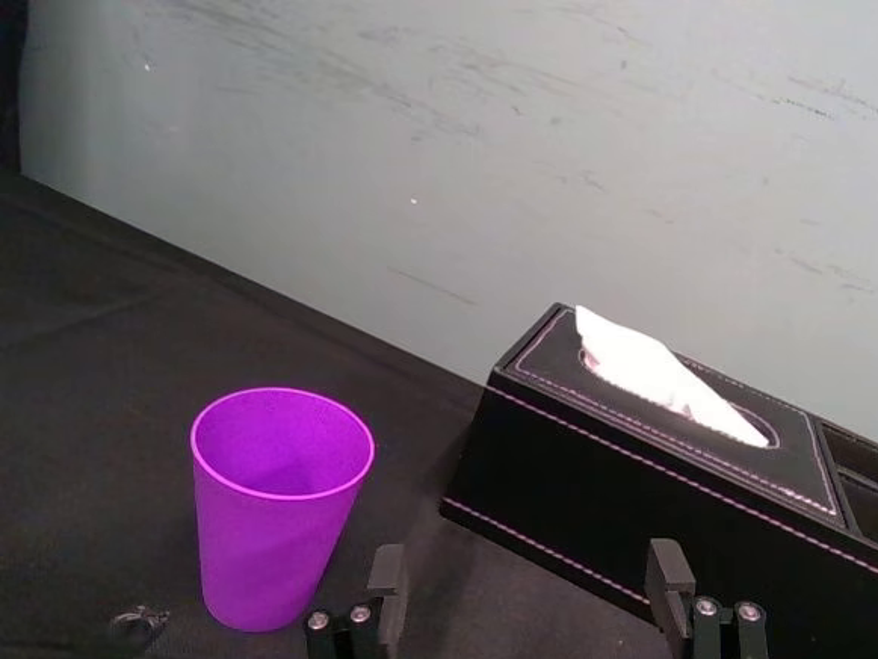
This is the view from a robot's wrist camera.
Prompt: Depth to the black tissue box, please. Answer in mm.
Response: 252

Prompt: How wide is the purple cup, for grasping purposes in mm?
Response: 54

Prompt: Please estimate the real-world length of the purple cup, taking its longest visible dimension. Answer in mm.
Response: 93

